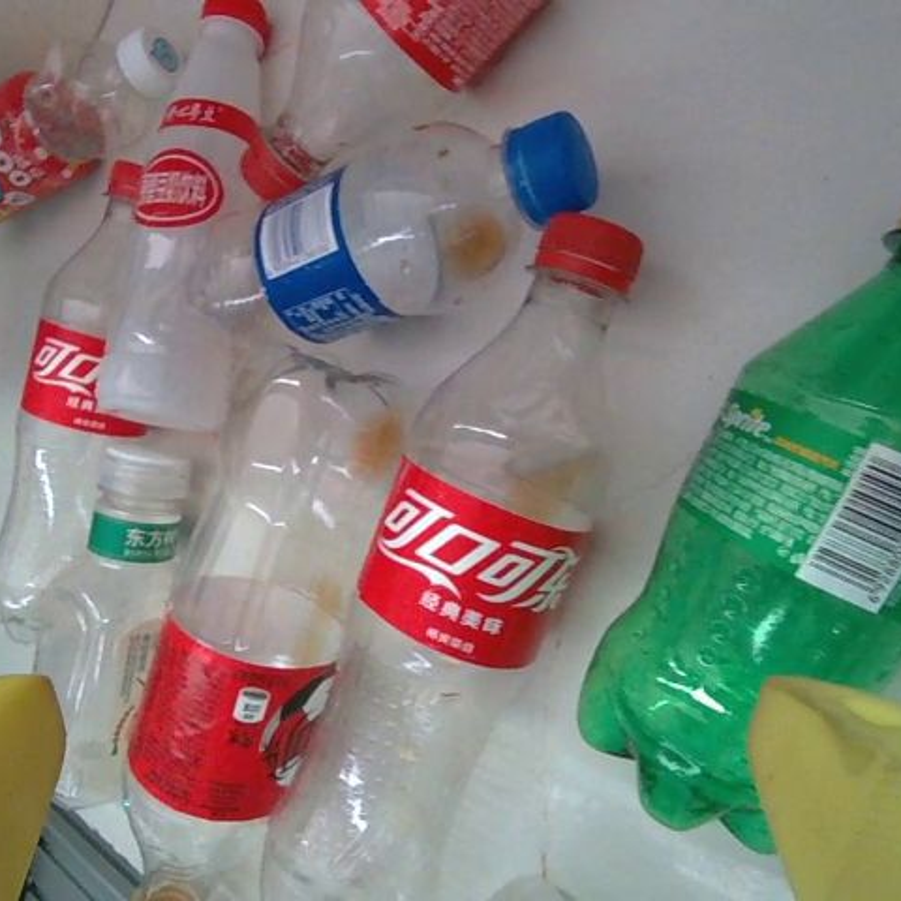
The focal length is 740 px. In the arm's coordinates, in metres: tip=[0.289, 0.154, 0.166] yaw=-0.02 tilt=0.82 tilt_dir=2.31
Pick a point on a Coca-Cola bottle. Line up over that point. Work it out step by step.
Coca-Cola bottle: at (481, 539)
Going straight down, the gripper lands at: (657, 626)
Error right in the image: about -0.046 m
Error up in the image: about 0.019 m
Image right, in the arm's axes = (cos(yaw), sin(yaw)) = (cos(-0.02), sin(-0.02)) = (1.000, -0.020)
Image up, in the arm's axes = (-sin(yaw), cos(yaw)) = (0.020, 1.000)
Move = error right * image right + error up * image up = -0.046 * (1.000, -0.020) + 0.019 * (0.020, 1.000) = (-0.046, 0.020) m
Goal = tip + move = (0.289, 0.154) + (-0.046, 0.020) = (0.243, 0.174) m
Distance to move = sqrt((-0.046)^2 + 0.020^2) = 0.050 m
Lined up already (within 0.02 m)? 0.050 >= 0.02, so no
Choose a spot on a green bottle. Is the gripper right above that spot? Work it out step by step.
Green bottle: at (836, 515)
Going straight down, the gripper lands at: (657, 626)
Error right in the image: about 0.038 m
Error up in the image: about 0.026 m
Image right, in the arm's axes = (cos(yaw), sin(yaw)) = (cos(-0.02), sin(-0.02)) = (1.000, -0.020)
Image up, in the arm's axes = (-sin(yaw), cos(yaw)) = (0.020, 1.000)
Move = error right * image right + error up * image up = 0.038 * (1.000, -0.020) + 0.026 * (0.020, 1.000) = (0.039, 0.025) m
Goal = tip + move = (0.289, 0.154) + (0.039, 0.025) = (0.328, 0.179) m
Distance to move = sqrt(0.039^2 + 0.025^2) = 0.046 m
Lined up (within 0.02 m)? 0.046 >= 0.02, so no
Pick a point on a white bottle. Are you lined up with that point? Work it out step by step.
White bottle: at (106, 601)
Going straight down, the gripper lands at: (657, 626)
Error right in the image: about -0.245 m
Error up in the image: about -0.013 m, ignoring height (the point only appears above the landing spot because of the viewpoint)
Image right, in the arm's axes = (cos(yaw), sin(yaw)) = (cos(-0.02), sin(-0.02)) = (1.000, -0.020)
Image up, in the arm's axes = (-sin(yaw), cos(yaw)) = (0.020, 1.000)
Move = error right * image right + error up * image up = -0.245 * (1.000, -0.020) + (-0.013) * (0.020, 1.000) = (-0.245, -0.008) m
Goal = tip + move = (0.289, 0.154) + (-0.245, -0.008) = (0.044, 0.146) m
Distance to move = sqrt((-0.245)^2 + (-0.008)^2) = 0.245 m
Lined up (within 0.02 m)? 0.245 >= 0.02, so no
